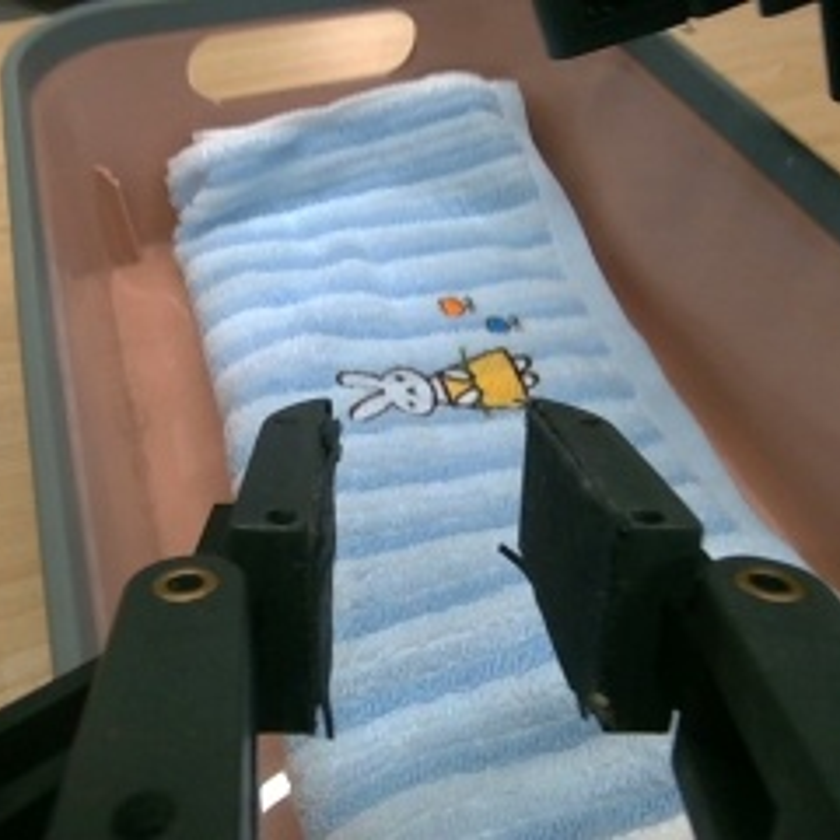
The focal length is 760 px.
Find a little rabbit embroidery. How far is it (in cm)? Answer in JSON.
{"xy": [488, 383], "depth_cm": 23.6}
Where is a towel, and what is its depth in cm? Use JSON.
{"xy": [397, 288], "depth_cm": 25.8}
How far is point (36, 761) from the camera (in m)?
0.065
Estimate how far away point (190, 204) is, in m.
0.273
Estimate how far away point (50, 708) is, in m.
0.066
